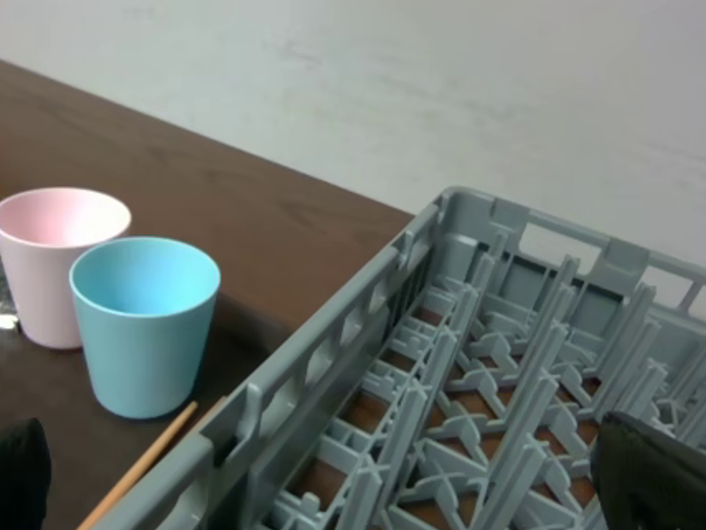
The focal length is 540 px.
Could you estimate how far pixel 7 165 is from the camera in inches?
21.02

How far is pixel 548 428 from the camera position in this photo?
36.9 cm

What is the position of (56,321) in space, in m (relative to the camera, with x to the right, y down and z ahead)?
(-0.178, 0.034, 0.310)

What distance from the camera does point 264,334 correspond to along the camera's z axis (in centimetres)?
38.8

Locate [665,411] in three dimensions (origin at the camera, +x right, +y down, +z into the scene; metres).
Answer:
(0.226, 0.107, 0.400)

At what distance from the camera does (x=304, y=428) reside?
26.5cm

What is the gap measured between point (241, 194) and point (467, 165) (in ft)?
0.84

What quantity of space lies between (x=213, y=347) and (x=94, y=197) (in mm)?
127

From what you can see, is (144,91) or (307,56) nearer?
(307,56)

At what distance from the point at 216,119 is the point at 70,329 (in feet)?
1.57

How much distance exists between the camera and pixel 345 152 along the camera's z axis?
0.66 metres

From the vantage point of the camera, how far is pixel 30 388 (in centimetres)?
29.6

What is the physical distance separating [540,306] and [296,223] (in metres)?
0.25

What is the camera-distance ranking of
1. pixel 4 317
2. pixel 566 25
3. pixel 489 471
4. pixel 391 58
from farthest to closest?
1. pixel 391 58
2. pixel 566 25
3. pixel 4 317
4. pixel 489 471

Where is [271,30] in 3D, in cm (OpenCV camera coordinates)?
(-10.0, -28.7, 64.8)

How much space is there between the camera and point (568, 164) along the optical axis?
559mm

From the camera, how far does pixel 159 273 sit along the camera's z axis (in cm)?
31.1

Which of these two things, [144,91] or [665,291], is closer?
[665,291]

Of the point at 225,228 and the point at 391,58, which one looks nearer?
the point at 225,228

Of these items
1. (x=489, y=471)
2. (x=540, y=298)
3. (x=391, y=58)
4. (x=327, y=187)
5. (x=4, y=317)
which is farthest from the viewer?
(x=327, y=187)

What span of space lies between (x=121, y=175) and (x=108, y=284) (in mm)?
323

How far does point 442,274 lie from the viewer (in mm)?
480

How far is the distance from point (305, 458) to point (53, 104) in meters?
0.68
